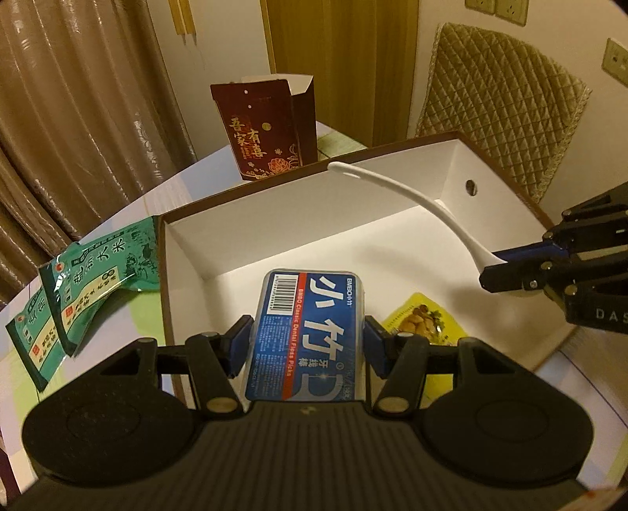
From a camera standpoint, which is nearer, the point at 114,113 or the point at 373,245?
the point at 373,245

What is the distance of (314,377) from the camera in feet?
0.331

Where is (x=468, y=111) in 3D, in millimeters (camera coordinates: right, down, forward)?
(420, -368, 624)

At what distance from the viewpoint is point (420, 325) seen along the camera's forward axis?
0.268m

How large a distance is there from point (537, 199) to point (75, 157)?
1527 mm

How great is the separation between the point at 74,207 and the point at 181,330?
45.24 inches

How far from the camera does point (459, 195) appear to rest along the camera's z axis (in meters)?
0.338

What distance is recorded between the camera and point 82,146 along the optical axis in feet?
2.637

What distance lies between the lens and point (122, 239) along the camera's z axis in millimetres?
344

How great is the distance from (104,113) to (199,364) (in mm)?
1154

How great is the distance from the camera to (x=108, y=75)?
0.693 m

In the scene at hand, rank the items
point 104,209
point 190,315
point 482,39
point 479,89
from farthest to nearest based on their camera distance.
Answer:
point 104,209 > point 479,89 > point 482,39 > point 190,315

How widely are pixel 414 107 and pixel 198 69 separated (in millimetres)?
655

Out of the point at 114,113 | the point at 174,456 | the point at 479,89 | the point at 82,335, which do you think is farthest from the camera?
the point at 114,113

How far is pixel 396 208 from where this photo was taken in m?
0.363

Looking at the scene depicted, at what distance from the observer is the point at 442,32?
0.532 meters

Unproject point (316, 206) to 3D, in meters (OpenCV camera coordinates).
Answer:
(0.008, -0.048, 0.308)

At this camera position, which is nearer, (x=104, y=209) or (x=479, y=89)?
(x=479, y=89)

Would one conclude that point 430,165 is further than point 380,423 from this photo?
Yes

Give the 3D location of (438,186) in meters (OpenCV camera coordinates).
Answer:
(0.172, -0.087, 0.356)

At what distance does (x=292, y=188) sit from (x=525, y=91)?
25.21 inches

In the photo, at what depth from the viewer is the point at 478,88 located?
562mm

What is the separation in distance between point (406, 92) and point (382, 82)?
0.136 m
